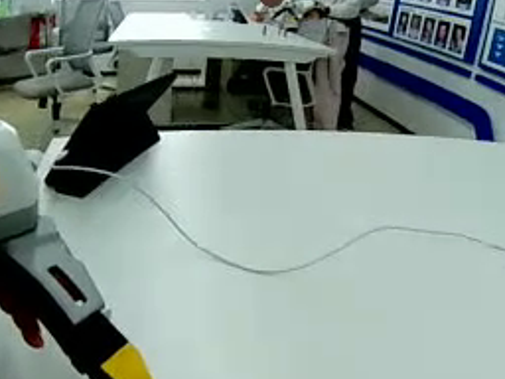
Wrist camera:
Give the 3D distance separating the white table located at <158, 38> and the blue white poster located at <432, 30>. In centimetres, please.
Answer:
222 cm.
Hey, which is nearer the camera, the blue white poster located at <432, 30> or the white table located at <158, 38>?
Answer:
The white table.
